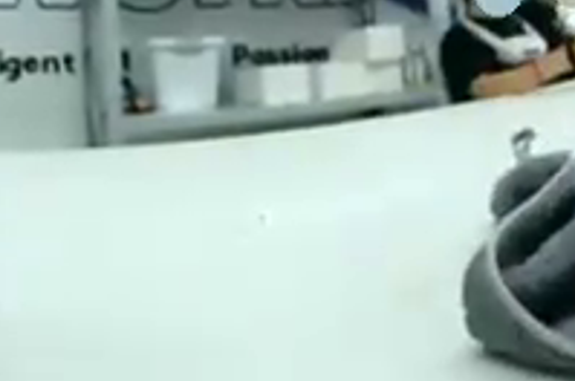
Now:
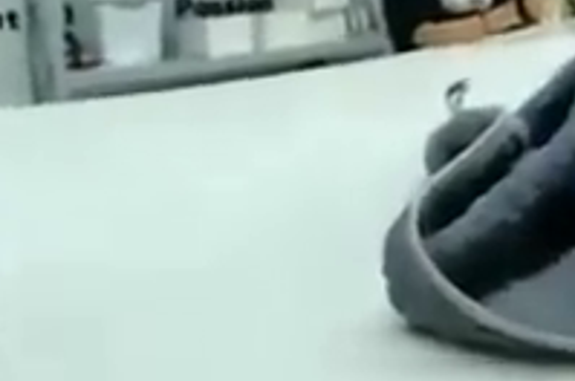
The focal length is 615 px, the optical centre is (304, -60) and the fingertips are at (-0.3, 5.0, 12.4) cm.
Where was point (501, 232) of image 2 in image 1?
[573, 269]
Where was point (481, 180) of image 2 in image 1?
[552, 219]
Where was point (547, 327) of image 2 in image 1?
out of view
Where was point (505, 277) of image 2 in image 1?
out of view
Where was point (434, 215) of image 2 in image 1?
[511, 250]
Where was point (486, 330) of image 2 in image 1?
[560, 354]
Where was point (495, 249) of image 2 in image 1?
[568, 283]
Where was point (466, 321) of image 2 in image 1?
[540, 347]
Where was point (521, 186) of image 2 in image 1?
out of view
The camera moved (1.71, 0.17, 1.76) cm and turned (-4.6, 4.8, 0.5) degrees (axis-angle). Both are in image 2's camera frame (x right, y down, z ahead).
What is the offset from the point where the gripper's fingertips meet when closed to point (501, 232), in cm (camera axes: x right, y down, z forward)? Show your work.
Match in image 1: (573, 269)
Lens distortion: too large to triangulate
Depth by eye ~ 23.9 cm
Right of the camera ~ 8.7 cm
Down from the camera ~ 12.9 cm
Offset = (right, down, depth) - fingertips = (8.7, 12.9, 23.9) - (-0.3, 5.0, 12.4) = (9.0, 7.9, 11.5) cm
Between the fingers? no
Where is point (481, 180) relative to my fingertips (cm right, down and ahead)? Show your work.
Match in image 1: (552, 219)
Lens distortion: too large to triangulate
Depth by eye ~ 27.0 cm
Right of the camera ~ 8.5 cm
Down from the camera ~ 11.5 cm
Offset = (right, down, depth) - fingertips = (8.5, 11.5, 27.0) - (-0.3, 5.0, 12.4) = (8.8, 6.5, 14.6) cm
Between the fingers? no
